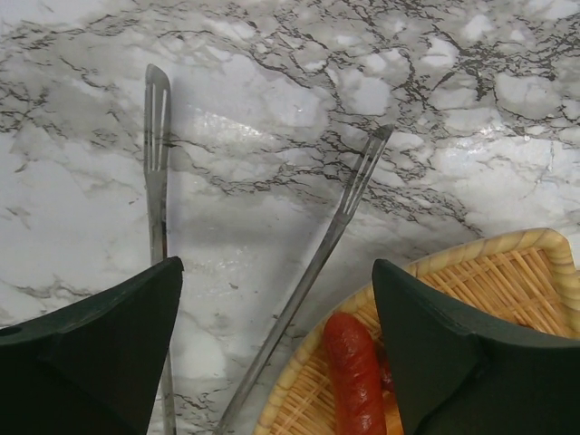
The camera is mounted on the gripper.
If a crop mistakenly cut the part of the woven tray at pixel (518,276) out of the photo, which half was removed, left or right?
right
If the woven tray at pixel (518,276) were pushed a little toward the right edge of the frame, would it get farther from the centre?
yes
